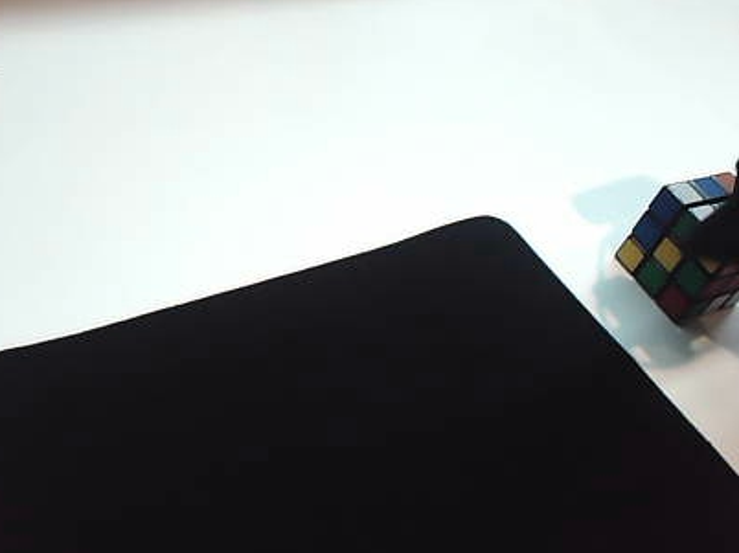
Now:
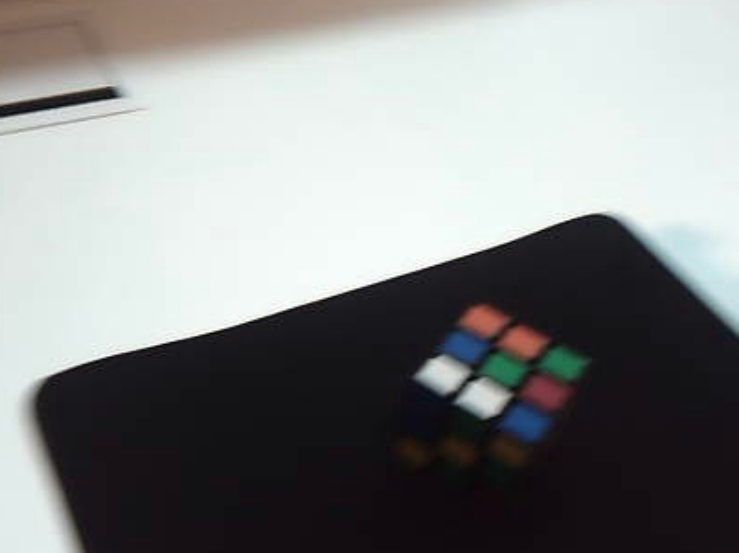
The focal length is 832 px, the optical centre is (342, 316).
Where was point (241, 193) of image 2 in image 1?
[105, 175]
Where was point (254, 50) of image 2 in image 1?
[124, 14]
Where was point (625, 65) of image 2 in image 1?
[513, 60]
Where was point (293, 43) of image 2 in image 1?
[167, 9]
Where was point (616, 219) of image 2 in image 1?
[504, 220]
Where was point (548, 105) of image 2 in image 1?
[437, 97]
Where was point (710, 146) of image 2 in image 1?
[593, 149]
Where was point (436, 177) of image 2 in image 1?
[321, 168]
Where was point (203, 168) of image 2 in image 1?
[61, 144]
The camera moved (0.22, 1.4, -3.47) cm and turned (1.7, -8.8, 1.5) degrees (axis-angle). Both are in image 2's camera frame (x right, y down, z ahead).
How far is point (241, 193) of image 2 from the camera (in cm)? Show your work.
In image 1: (105, 175)
Lens distortion: small
Without the rotation = (105, 175) rotated by (-1.7, 8.8, -1.5) degrees = (236, 209)
Shift in y = 209 − 193 = 16 px
Pixels from centre = 209 − 316 = -107 px
Depth = (focal length × move down − pixels from centre × move ahead) ÷ shift = (832 × 1.4 − (-107) × (-3.47)) ÷ 16 = (1164.8 − 371.29) ÷ 16 = 793.51 ÷ 16 = 49.6 cm
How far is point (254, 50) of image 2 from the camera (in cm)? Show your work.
In image 1: (124, 14)
Lens distortion: small
Without the rotation = (124, 14) rotated by (-1.7, 8.8, -1.5) degrees = (251, 54)
Shift in y = 54 − 50 = 4 px, too small to triangulate
Estimated depth ≈ 59.7 cm
